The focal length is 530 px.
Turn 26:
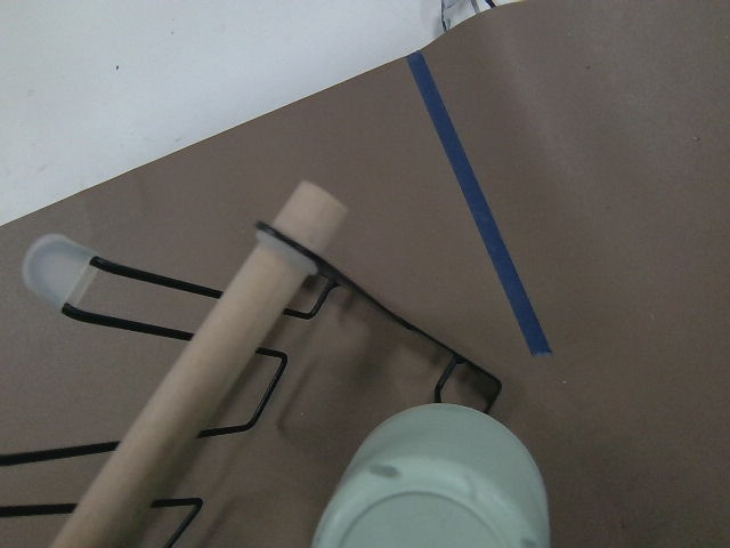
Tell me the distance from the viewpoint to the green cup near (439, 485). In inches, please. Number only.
5.3
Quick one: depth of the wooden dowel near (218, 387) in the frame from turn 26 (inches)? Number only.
5.6
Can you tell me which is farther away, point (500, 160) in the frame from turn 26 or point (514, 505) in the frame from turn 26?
point (500, 160) in the frame from turn 26
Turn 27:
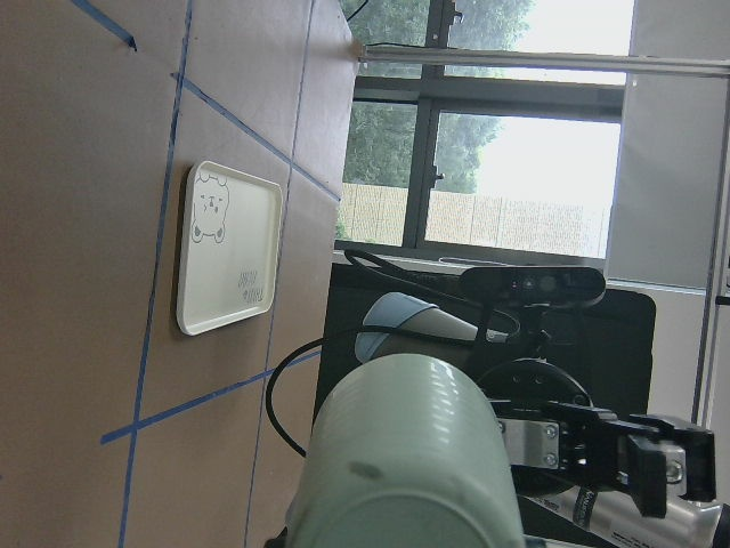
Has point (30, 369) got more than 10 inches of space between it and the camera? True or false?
true
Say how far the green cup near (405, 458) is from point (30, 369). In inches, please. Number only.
16.8
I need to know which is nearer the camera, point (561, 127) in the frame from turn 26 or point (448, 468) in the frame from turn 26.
point (448, 468) in the frame from turn 26
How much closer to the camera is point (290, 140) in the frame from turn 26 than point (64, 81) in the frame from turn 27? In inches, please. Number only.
4.4
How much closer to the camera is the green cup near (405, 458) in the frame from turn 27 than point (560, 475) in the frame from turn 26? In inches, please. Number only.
5.6
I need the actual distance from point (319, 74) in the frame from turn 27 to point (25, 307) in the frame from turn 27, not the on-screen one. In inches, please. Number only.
32.6
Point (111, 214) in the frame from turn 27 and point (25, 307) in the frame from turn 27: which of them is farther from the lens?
point (111, 214) in the frame from turn 27
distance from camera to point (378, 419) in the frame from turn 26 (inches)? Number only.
11.1
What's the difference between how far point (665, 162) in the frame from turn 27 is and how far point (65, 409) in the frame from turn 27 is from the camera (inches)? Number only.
68.8
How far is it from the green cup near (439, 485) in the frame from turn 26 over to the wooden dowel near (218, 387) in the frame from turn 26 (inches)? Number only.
2.5
